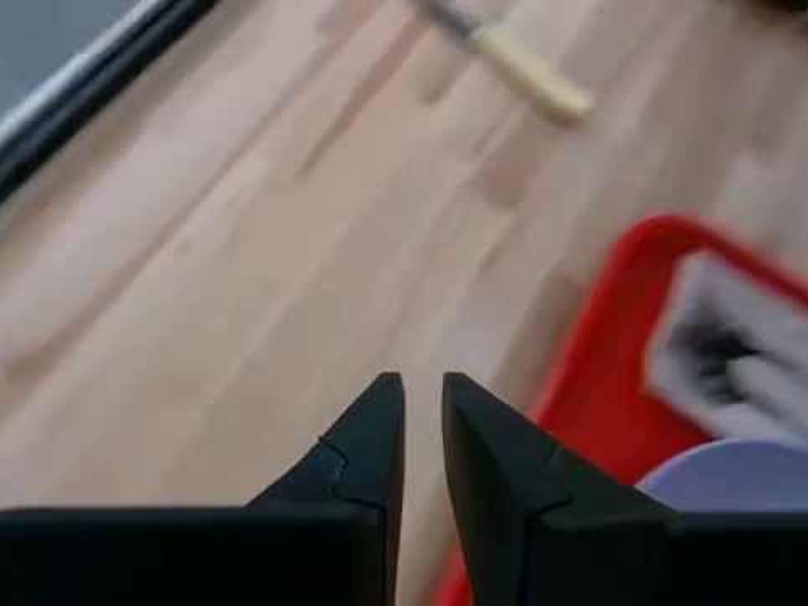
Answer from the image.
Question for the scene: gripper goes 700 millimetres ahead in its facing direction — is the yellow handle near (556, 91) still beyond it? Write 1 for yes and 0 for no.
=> 0
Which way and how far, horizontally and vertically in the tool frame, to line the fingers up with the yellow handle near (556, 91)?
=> 128 millimetres to the right and 70 millimetres up
